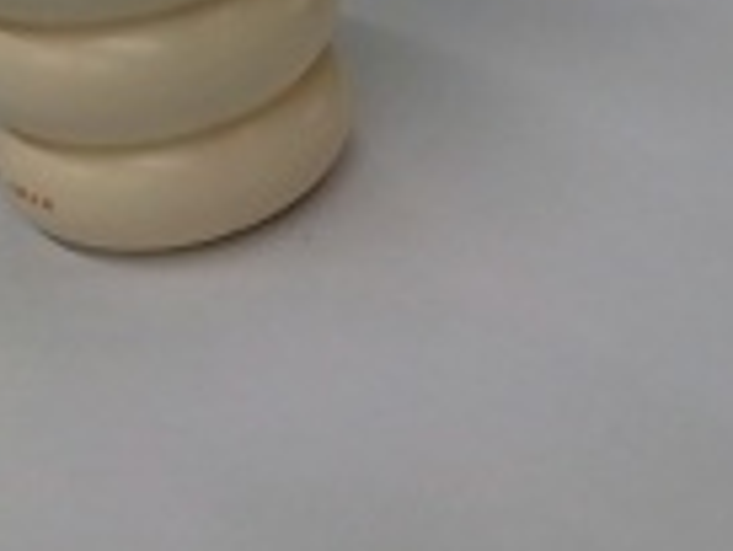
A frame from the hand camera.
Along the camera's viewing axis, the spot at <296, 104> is 30.1 centimetres out.
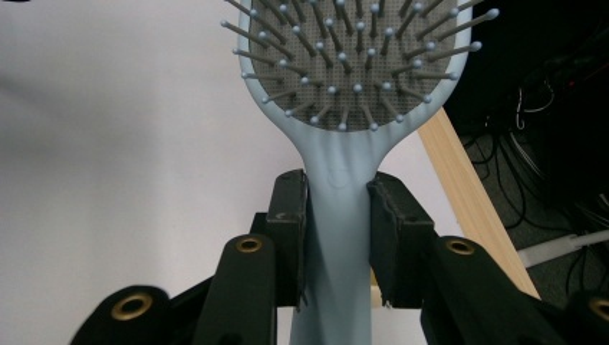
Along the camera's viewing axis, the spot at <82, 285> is 25.5 centimetres out.
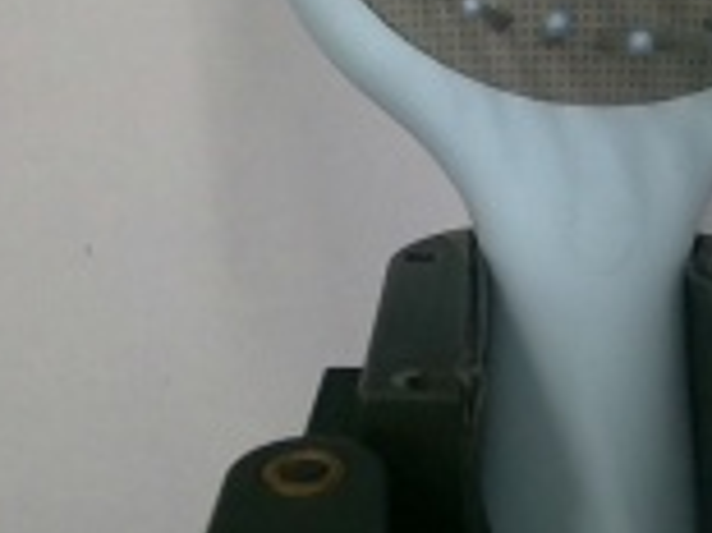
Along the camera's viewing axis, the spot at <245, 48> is 15.9 centimetres out.
